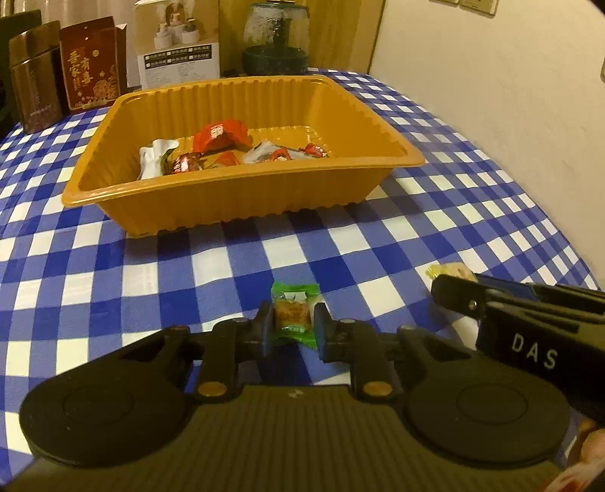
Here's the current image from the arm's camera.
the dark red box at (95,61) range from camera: 12.0 inches
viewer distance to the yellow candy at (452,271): 6.2 inches
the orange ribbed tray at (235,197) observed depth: 7.7 inches
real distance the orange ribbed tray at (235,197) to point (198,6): 13.5 inches
